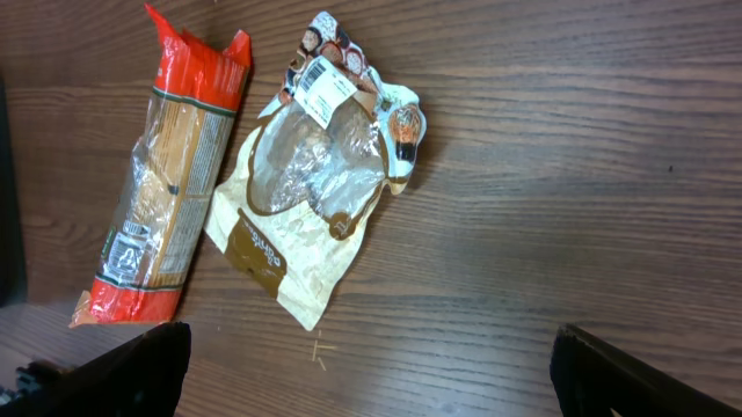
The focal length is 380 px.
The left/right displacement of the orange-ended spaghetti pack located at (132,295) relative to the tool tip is 21.9 centimeters left.
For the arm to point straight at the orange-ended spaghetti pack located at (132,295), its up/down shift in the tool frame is 14.8 centimeters down.
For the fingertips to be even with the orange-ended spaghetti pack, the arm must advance 20.7 centimeters.
